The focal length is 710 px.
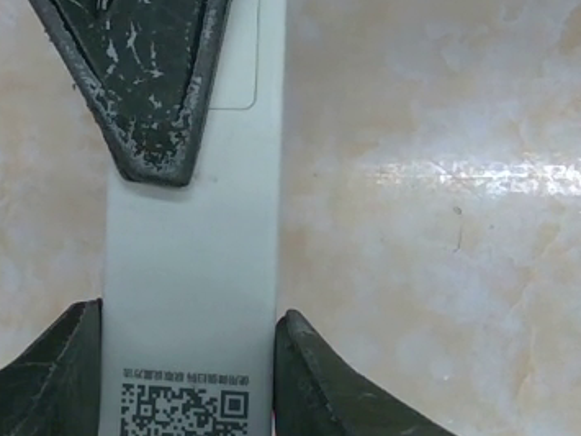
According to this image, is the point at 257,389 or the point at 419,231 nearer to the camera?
the point at 257,389

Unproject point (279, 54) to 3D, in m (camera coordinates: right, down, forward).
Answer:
(-0.003, -0.031, 0.138)

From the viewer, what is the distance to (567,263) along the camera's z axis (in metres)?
0.327

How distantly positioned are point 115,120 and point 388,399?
0.235ft

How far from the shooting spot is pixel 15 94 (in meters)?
0.385

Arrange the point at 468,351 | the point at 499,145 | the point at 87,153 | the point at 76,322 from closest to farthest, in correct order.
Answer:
the point at 76,322 → the point at 468,351 → the point at 499,145 → the point at 87,153

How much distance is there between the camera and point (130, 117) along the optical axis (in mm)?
131

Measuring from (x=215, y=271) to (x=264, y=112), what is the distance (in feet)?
0.105

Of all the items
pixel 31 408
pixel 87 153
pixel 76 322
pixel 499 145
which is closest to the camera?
pixel 31 408

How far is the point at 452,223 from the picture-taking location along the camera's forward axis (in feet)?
1.107

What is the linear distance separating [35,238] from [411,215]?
0.193m

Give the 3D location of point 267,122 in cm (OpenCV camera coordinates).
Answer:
(-0.5, -1.8, 13.8)

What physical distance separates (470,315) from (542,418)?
0.051m

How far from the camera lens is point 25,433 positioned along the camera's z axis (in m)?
0.078

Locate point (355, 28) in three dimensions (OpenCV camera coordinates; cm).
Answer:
(3.1, -9.5, 36.7)

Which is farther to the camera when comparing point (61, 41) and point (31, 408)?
point (61, 41)

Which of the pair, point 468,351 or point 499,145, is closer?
point 468,351

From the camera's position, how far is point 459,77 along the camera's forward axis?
0.354m

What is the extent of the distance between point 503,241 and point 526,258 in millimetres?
12

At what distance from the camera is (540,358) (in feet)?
1.045

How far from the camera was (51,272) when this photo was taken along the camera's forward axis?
35.6 cm

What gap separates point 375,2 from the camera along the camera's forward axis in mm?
369
